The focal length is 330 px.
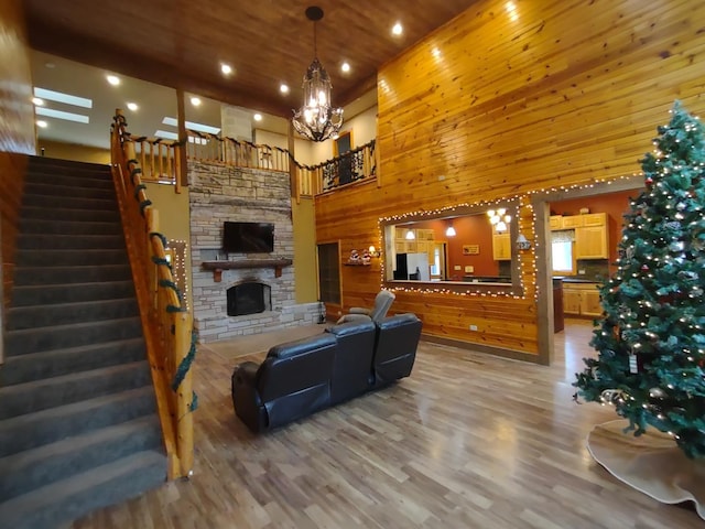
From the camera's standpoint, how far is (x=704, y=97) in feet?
11.3

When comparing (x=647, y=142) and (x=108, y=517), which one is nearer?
(x=108, y=517)

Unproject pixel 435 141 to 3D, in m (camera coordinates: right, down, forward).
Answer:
(1.50, -2.21, 5.94)

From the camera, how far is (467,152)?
5.48m

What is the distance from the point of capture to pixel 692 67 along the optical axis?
137 inches

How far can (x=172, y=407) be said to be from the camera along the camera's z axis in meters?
2.46

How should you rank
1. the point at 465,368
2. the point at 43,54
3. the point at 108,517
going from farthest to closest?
the point at 43,54
the point at 465,368
the point at 108,517

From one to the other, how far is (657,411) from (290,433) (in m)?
2.81

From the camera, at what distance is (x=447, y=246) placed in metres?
9.68

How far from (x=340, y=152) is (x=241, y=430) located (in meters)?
8.59

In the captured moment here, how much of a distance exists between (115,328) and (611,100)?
5.95m

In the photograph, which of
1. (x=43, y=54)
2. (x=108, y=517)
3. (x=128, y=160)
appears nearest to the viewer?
(x=108, y=517)

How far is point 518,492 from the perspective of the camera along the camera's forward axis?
214 centimetres

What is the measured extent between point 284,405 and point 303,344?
62 cm

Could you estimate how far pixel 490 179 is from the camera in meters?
5.21

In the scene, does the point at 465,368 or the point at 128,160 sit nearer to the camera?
the point at 128,160

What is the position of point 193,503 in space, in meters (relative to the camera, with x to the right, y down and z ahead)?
(-1.02, 1.53, 2.12)

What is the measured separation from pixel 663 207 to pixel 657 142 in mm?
542

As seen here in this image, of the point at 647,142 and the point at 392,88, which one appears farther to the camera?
the point at 392,88

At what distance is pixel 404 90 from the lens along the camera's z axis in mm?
6508

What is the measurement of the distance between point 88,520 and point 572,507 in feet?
9.51

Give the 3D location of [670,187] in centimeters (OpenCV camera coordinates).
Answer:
(218, -52, 226)

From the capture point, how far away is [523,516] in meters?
1.94
